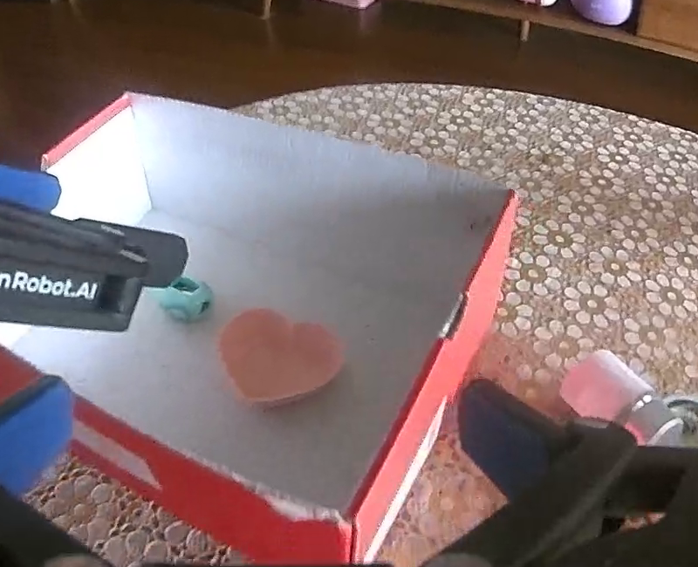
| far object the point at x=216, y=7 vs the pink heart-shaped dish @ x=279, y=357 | point at x=216, y=7 |
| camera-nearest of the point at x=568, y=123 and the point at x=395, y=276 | point at x=395, y=276 |
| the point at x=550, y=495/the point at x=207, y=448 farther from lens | point at x=207, y=448 |
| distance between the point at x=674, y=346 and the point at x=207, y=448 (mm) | 306 |
